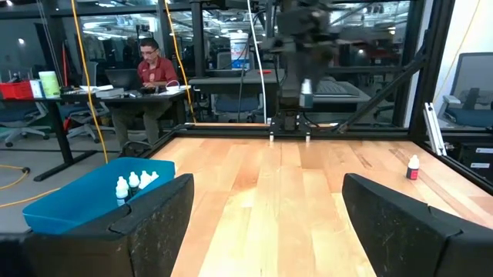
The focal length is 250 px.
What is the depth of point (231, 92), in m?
1.122
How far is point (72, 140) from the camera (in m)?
3.222
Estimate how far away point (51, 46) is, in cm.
318.7
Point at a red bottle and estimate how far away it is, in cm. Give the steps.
Pixel: (414, 167)
Opposite edges: (411, 179), (414, 154)
Apparent span = sqrt((414 - 411)**2 + (179 - 154)**2) = 25 px
Physical span ~ 5.2 cm
Distance = focal length * physical span / apparent span = 250 * 5.2 / 25 = 52.0 cm
